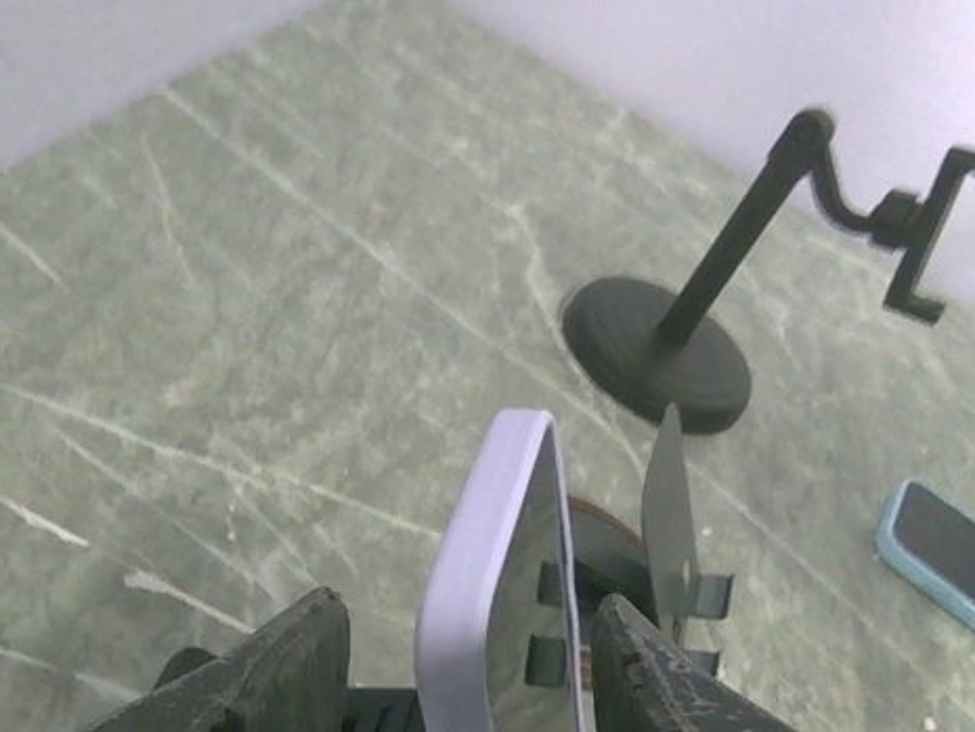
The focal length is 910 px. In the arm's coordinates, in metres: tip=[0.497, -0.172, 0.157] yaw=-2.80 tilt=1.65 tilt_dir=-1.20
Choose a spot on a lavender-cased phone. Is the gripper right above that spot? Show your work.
Lavender-cased phone: pixel (502, 689)
Going straight down, the gripper lands at: (468, 608)
Gap right in the picture: about 0.011 m
Gap up in the picture: about -0.006 m
Picture right, in the arm's axes = (cos(yaw), sin(yaw)) = (cos(-2.80), sin(-2.80)) = (-0.942, -0.335)
Picture up, in the arm's axes = (-sin(yaw), cos(yaw)) = (0.335, -0.942)
Move = gap right * picture right + gap up * picture up = 0.011 * (-0.942, -0.335) + (-0.006) * (0.335, -0.942) = (-0.012, 0.002) m
New position = tip + move = (0.497, -0.172) + (-0.012, 0.002) = (0.485, -0.170) m
Length of the move = sqrt((-0.012)^2 + 0.002^2) = 0.012 m
Lined up (within 0.02 m)? 0.012 < 0.02, so yes
